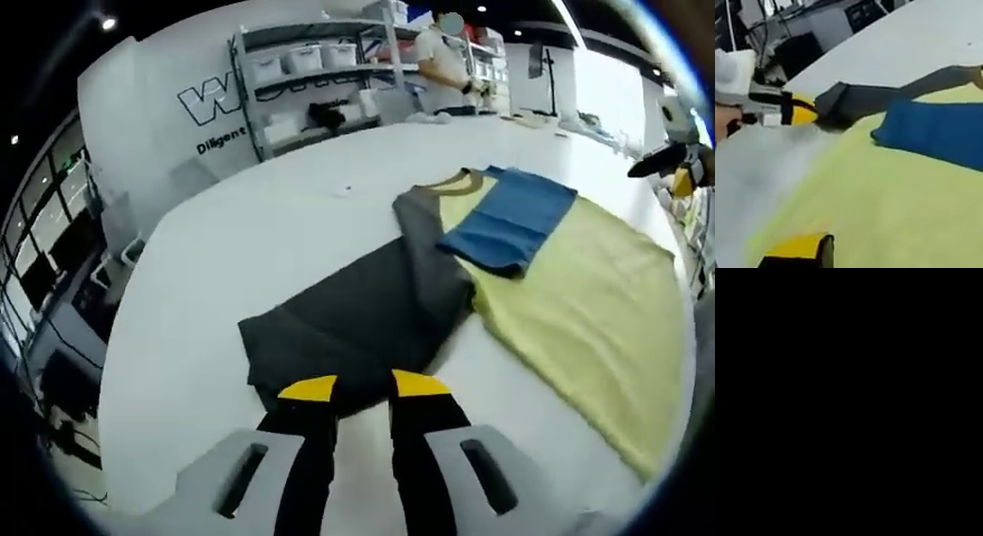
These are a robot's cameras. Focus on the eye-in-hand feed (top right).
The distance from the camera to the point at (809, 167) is 15.4 inches.
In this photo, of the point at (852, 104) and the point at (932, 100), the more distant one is the point at (852, 104).
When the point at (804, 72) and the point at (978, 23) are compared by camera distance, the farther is the point at (804, 72).
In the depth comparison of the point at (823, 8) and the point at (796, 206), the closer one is the point at (796, 206).
